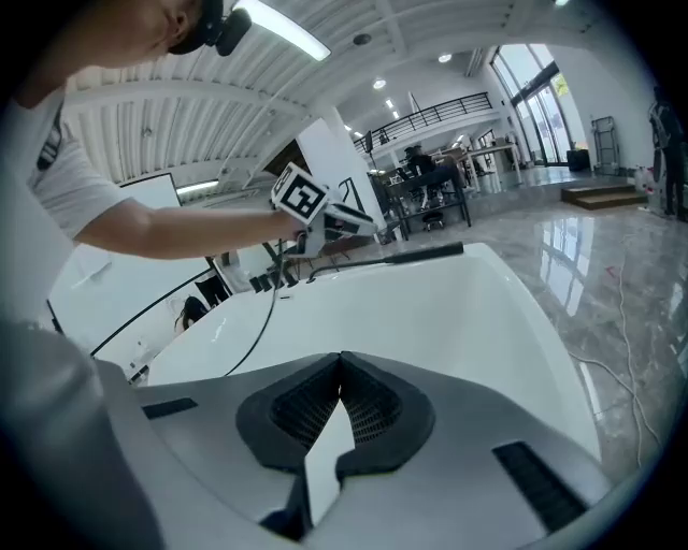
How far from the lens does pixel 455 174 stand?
1687 mm

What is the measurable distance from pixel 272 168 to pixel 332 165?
171.5 cm

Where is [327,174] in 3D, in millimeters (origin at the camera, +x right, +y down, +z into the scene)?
(-278, -2172, 3332)

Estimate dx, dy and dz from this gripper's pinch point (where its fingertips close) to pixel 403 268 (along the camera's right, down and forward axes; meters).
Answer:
(0.181, -0.063, 0.321)

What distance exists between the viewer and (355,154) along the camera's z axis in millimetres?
2512

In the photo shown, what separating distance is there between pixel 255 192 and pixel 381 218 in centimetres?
404.3

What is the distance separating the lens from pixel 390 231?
2.66m

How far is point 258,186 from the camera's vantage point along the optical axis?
418.0 centimetres

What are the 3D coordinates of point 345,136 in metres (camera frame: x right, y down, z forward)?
(0.102, -2.358, 2.380)

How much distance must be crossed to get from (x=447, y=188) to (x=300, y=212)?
126.78 inches

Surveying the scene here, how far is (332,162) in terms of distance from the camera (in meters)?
3.48

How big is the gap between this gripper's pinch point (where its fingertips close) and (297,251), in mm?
241

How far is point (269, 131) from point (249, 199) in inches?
94.07

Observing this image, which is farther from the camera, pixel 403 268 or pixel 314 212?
pixel 403 268

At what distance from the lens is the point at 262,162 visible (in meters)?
3.24

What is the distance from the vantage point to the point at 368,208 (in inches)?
109.20

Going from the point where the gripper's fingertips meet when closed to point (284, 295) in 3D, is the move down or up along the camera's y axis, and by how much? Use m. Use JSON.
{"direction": "down", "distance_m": 0.052}

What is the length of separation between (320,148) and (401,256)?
398.7 cm

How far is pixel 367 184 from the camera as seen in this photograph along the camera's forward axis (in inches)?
104.80

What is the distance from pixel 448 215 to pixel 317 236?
2916 millimetres

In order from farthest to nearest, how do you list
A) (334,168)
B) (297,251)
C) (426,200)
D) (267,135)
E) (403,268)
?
(334,168), (267,135), (426,200), (403,268), (297,251)

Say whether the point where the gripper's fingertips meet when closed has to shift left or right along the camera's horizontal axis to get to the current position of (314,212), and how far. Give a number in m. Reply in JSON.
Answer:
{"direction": "left", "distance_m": 0.032}

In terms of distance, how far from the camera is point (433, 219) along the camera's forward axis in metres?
2.25

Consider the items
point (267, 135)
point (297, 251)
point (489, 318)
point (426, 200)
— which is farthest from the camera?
point (267, 135)

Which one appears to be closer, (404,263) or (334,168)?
(404,263)

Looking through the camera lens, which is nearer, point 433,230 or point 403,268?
point 403,268

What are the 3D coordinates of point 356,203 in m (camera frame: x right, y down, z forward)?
(0.343, -1.414, 3.233)
